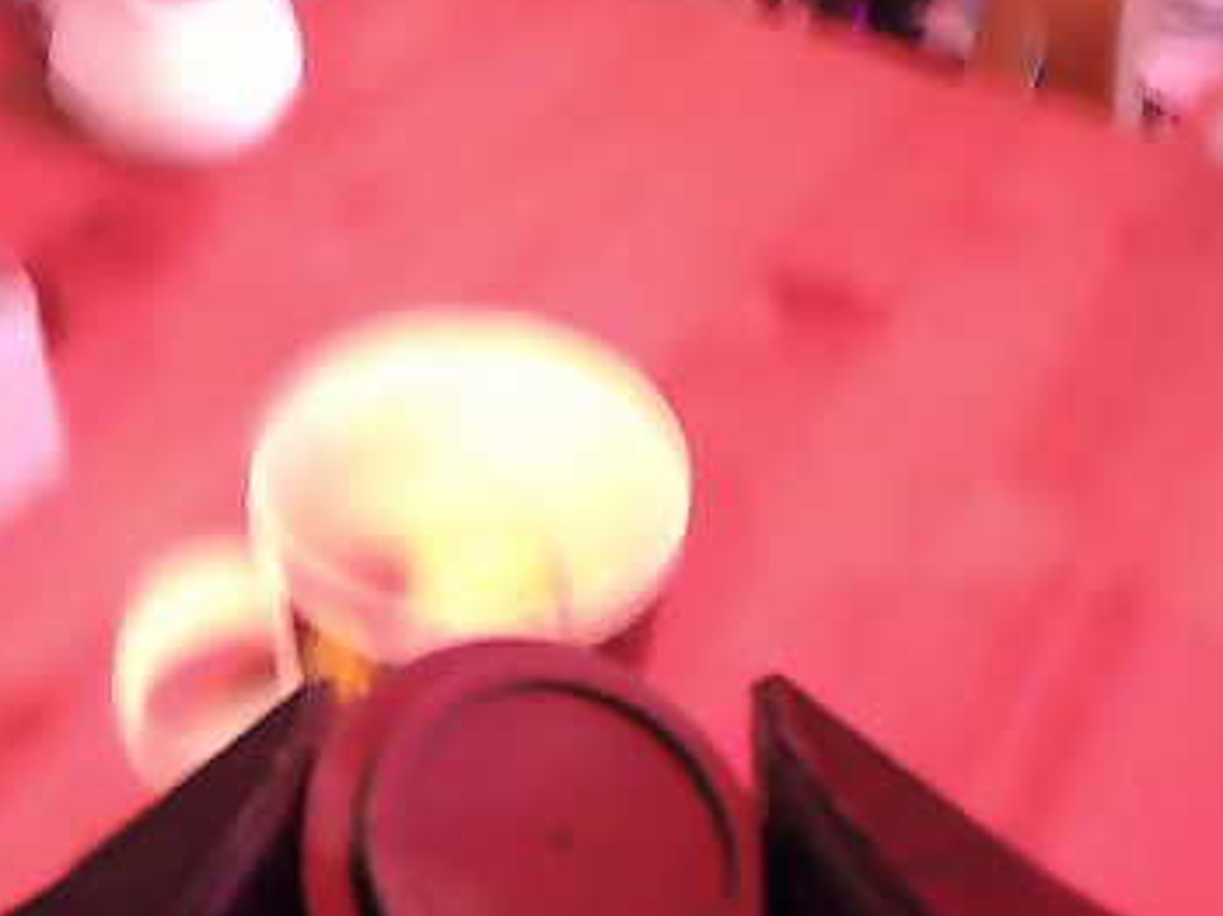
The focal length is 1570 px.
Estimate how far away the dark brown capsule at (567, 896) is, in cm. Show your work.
Actual size ≈ 3.0 cm
Opposite edges: (305, 896), (763, 896)
Apparent size = 763 − 305 = 458 px
Distance = focal length × actual size / apparent size = 1570 × 3.0 / 458 = 10.3 cm
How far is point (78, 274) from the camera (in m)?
0.468
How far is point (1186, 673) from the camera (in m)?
0.363
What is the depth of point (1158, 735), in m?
0.349
